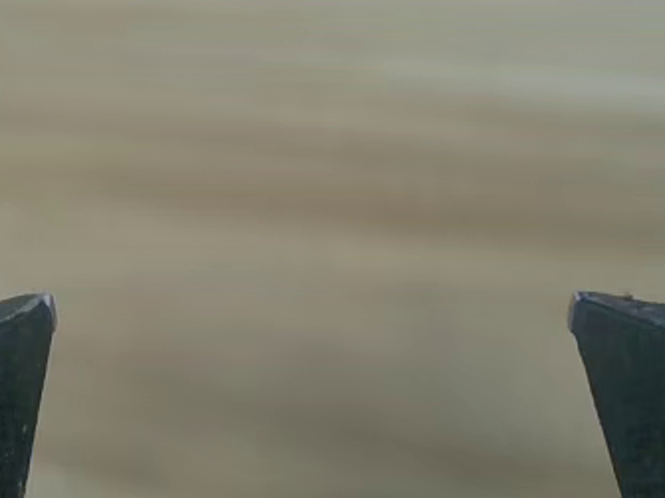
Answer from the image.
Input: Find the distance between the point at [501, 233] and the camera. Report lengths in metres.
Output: Looks like 0.194m.
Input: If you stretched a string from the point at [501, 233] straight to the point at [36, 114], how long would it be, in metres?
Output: That's roughly 0.140m.
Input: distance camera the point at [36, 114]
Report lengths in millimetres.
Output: 231mm.
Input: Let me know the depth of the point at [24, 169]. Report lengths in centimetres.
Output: Maybe 21.7cm.
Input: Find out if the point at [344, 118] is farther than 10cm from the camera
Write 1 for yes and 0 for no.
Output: 1
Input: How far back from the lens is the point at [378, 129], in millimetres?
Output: 220mm or so.
